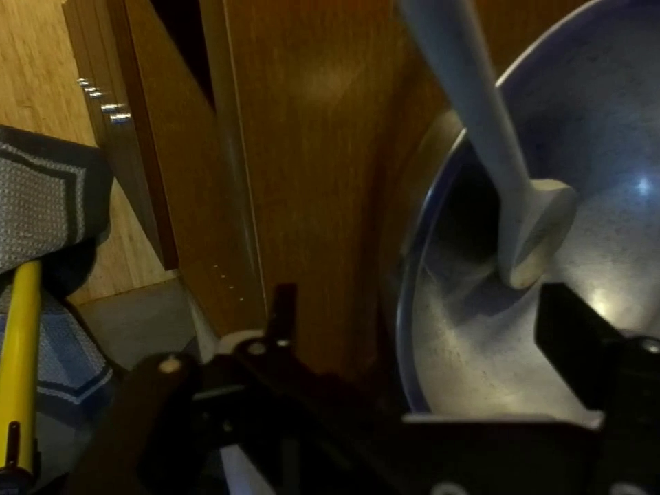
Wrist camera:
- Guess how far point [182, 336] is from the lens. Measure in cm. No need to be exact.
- 186 cm
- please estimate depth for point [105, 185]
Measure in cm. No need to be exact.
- 164 cm
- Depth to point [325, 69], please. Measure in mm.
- 205 mm
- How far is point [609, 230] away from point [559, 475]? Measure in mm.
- 210 mm
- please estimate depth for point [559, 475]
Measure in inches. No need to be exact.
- 3 in
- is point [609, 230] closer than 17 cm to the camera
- Nope
